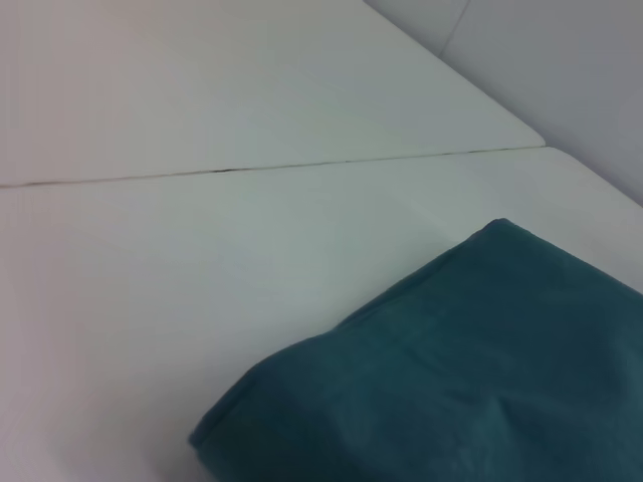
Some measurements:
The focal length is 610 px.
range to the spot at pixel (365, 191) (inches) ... 17
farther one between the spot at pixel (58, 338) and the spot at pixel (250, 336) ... spot at pixel (250, 336)
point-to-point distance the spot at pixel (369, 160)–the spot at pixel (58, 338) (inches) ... 12
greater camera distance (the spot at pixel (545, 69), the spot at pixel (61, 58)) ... spot at pixel (545, 69)
